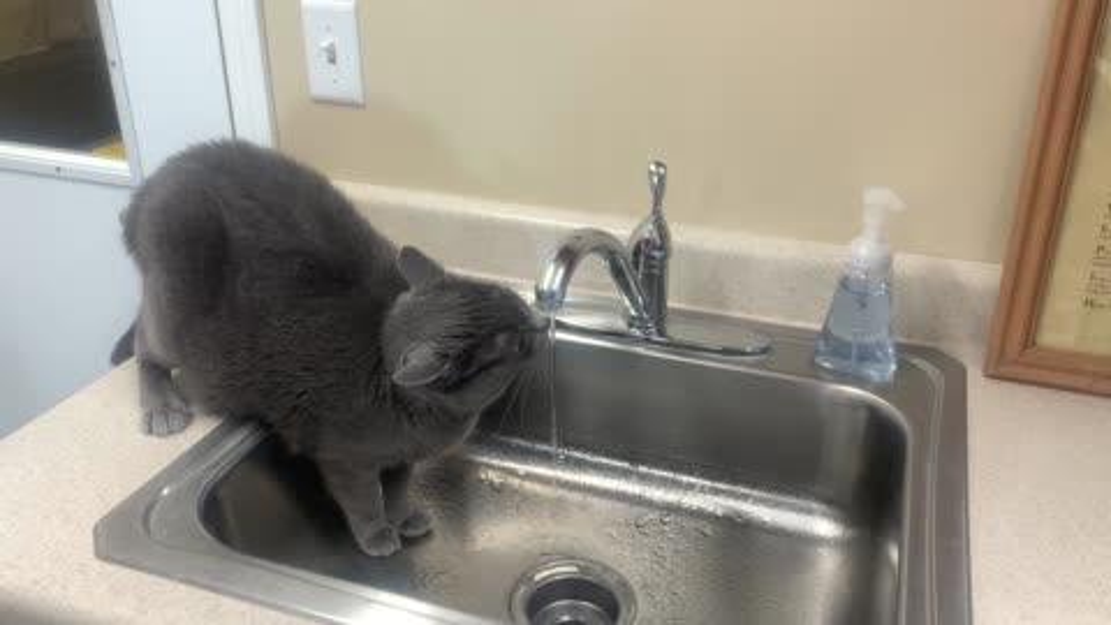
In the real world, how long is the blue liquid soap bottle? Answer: 0.17 m, roughly.
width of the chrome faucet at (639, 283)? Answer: Probably around 0.21 m.
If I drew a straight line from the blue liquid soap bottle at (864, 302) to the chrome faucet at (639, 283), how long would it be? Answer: Somewhere around 0.20 m.
